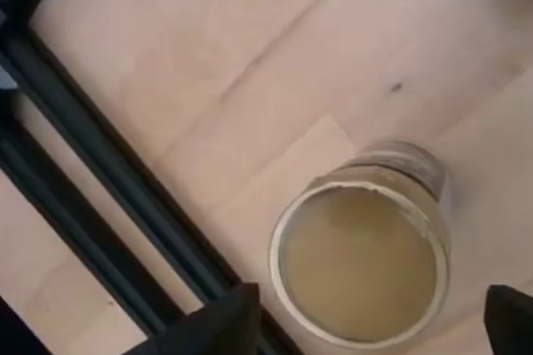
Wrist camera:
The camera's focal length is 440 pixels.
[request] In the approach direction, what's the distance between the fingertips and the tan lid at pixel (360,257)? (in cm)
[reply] about 3.5 cm
